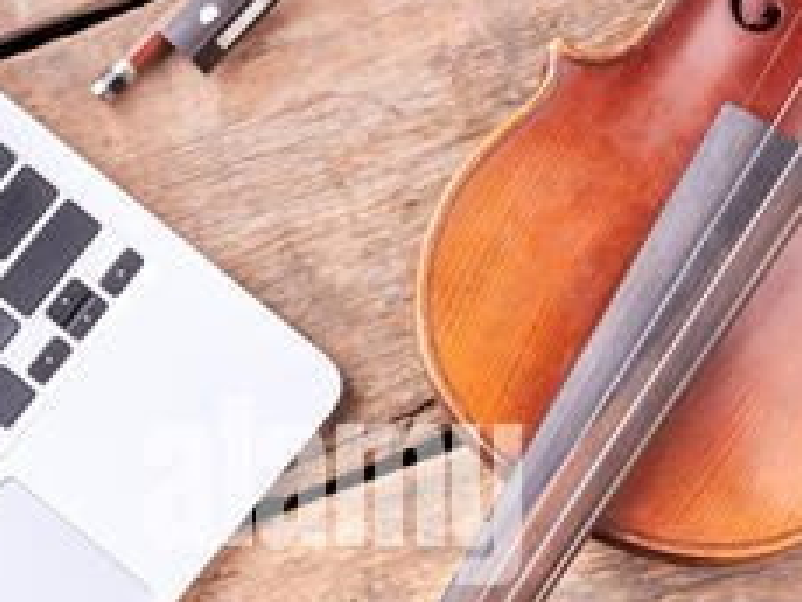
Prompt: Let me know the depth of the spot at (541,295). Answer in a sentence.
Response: The distance between the lens and the spot at (541,295) is 803 millimetres.

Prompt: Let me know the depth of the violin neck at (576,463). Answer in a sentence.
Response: The distance between the lens and the violin neck at (576,463) is 779 millimetres.

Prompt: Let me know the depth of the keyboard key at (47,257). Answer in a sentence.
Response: The distance between the lens and the keyboard key at (47,257) is 840 millimetres.

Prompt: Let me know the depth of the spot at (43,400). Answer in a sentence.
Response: The distance between the lens and the spot at (43,400) is 842 millimetres.

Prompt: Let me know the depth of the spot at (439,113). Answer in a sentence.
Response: The distance between the lens and the spot at (439,113) is 879 millimetres.

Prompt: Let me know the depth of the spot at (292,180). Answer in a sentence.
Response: The distance between the lens and the spot at (292,180) is 880 millimetres.

